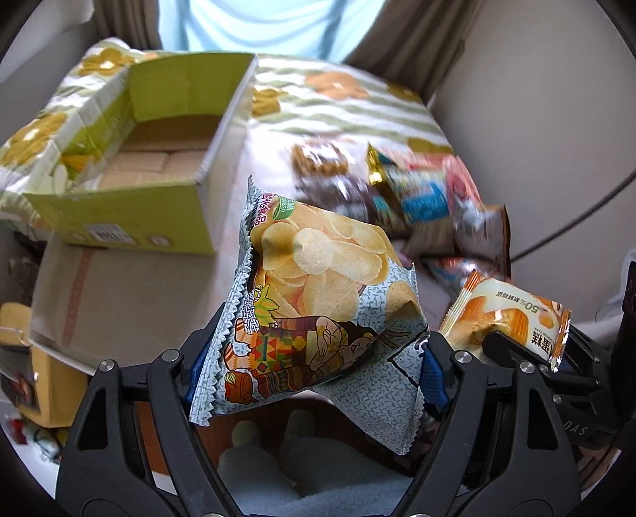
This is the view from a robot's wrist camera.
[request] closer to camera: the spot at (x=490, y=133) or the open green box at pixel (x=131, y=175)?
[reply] The open green box at pixel (x=131, y=175) is closer to the camera.
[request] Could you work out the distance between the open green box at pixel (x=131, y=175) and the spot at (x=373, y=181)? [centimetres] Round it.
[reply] They're about 36 centimeters apart.
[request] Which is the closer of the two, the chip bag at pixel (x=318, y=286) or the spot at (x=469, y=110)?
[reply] The chip bag at pixel (x=318, y=286) is closer to the camera.
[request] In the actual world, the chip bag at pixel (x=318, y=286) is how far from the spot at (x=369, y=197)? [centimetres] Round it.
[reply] Around 21 centimeters, point to point.
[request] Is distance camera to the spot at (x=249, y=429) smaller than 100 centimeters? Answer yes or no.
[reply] Yes
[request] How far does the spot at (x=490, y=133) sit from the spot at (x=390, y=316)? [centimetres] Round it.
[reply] approx 115 centimeters
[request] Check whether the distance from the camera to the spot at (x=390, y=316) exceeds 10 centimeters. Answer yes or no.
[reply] No
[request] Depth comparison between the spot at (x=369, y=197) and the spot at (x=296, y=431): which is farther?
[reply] The spot at (x=296, y=431) is the more distant one.
